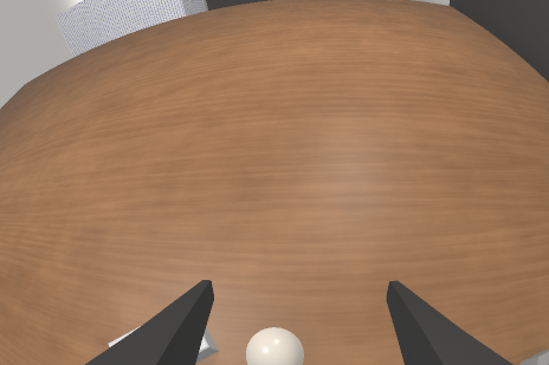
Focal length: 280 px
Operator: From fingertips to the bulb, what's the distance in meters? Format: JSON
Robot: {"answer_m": 0.040}
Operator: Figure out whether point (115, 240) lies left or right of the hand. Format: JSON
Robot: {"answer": "left"}
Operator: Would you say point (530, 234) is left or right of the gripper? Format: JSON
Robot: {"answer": "right"}
